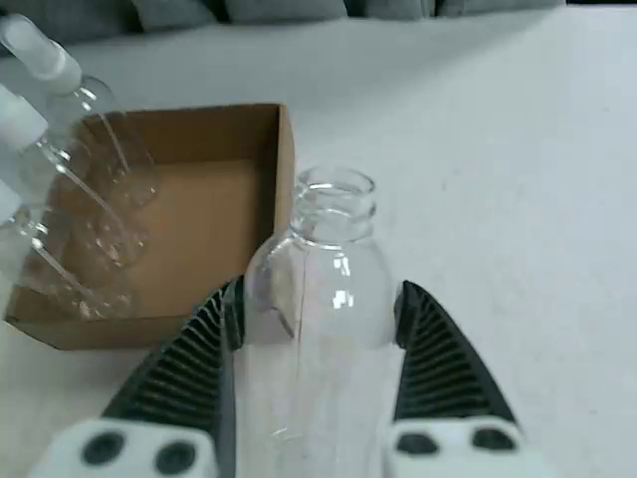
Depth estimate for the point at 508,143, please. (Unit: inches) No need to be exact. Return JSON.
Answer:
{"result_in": 14}
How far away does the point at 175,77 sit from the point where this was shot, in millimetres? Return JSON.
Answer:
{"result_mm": 414}
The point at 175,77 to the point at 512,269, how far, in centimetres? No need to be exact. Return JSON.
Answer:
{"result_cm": 33}
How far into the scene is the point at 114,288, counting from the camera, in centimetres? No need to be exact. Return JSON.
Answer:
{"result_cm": 30}
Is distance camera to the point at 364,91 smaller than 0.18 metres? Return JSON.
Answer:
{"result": false}
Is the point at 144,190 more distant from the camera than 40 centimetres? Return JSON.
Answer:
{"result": false}
